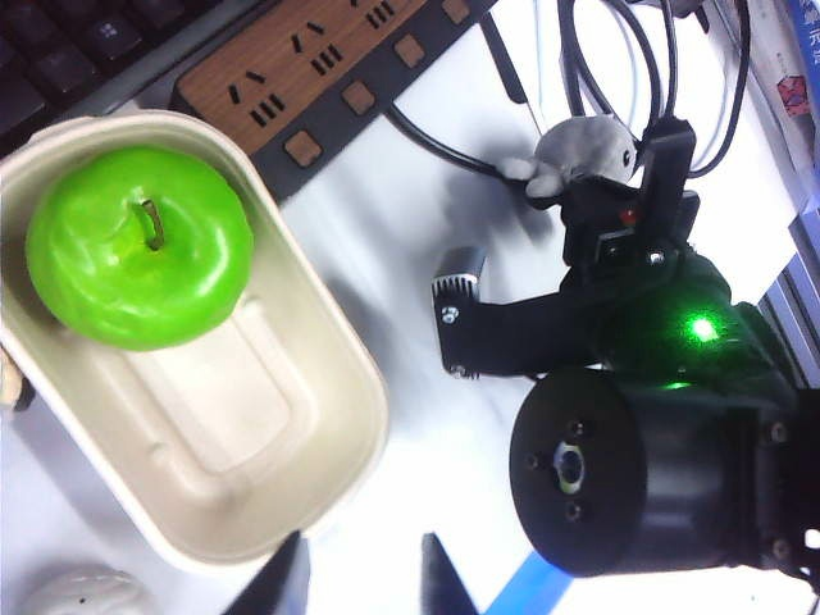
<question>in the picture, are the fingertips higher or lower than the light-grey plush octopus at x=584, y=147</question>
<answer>lower</answer>
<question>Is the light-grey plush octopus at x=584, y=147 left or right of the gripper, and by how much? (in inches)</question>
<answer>3.9 in right</answer>
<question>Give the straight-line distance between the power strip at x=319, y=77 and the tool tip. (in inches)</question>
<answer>9.8 in</answer>
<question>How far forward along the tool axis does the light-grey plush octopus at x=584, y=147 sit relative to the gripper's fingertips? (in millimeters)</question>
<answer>264 mm</answer>
